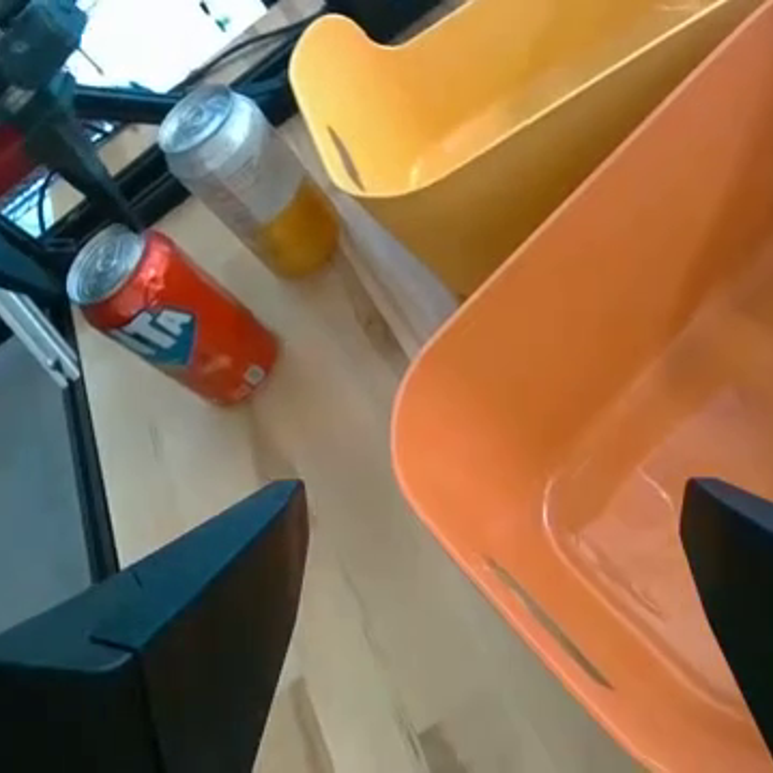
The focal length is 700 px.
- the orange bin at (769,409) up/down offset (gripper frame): down 6.4 centimeters
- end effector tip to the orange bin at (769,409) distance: 24.8 centimeters
